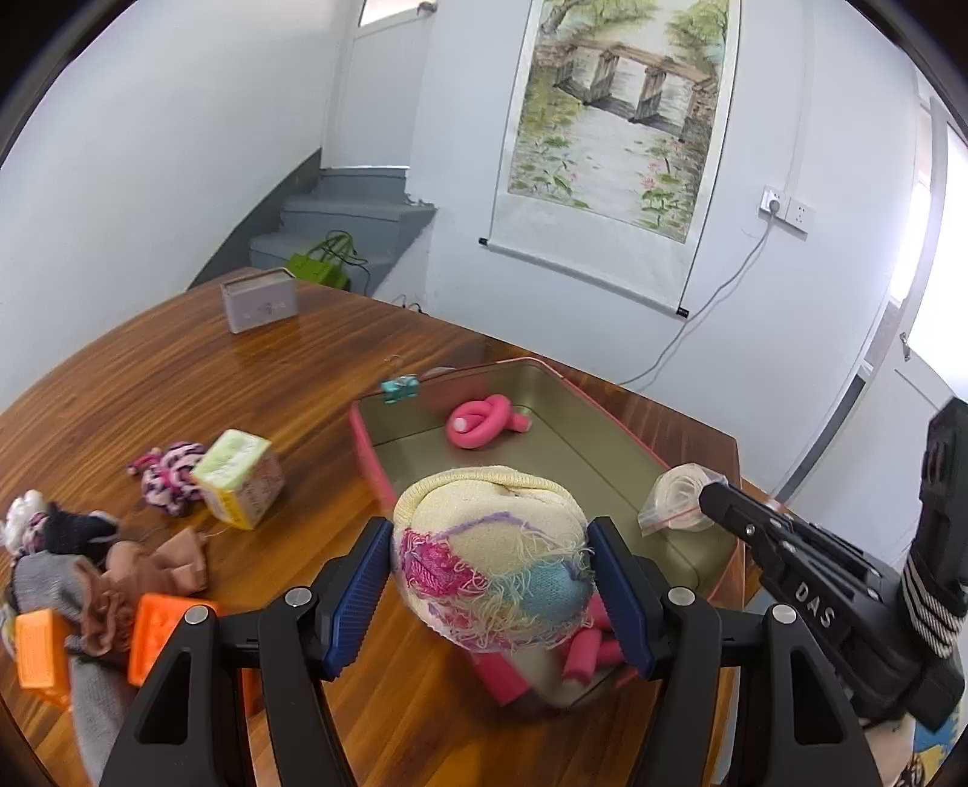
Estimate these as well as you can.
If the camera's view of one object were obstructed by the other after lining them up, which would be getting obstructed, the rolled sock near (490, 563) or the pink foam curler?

the pink foam curler

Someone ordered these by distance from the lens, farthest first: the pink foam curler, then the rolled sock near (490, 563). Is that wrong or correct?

correct

